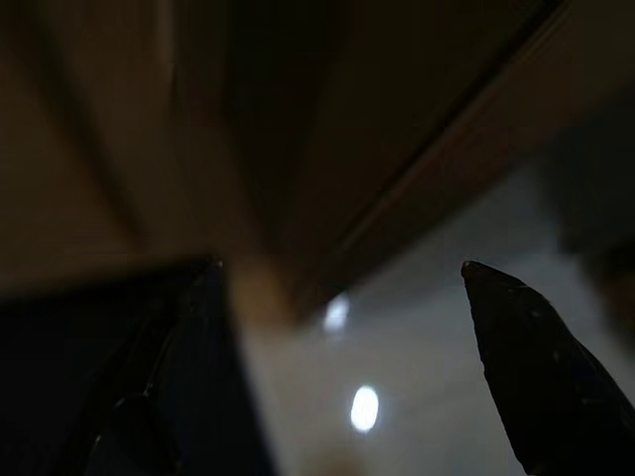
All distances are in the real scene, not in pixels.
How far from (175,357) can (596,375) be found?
7.4cm

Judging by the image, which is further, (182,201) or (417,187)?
(182,201)

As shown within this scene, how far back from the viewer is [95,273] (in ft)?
2.551

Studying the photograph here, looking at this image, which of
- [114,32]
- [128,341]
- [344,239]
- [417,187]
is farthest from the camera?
[114,32]

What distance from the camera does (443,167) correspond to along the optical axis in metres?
0.288

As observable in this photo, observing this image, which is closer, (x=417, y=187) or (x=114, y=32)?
(x=417, y=187)

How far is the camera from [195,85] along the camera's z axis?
791 millimetres

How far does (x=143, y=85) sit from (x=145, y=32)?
0.349 feet

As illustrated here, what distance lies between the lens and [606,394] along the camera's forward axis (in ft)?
0.214

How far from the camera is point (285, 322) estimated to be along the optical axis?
0.770m

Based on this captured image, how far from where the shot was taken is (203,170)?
2.828ft

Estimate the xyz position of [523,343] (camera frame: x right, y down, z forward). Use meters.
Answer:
(0.040, 0.021, 0.079)

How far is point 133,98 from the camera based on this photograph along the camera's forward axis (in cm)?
77.8

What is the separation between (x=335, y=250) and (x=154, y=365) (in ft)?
1.385

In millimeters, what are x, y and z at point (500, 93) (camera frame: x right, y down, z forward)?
(99, -82, 225)

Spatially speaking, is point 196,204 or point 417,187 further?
point 196,204

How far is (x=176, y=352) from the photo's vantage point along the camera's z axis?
0.074 meters

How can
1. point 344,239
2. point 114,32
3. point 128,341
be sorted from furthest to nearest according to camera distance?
point 114,32
point 344,239
point 128,341

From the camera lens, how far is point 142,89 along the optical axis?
78.1 cm

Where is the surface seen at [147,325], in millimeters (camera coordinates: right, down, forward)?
(-33, 16, 75)

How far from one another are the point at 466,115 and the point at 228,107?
675mm

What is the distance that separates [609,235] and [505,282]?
3.278 feet

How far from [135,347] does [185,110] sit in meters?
0.828
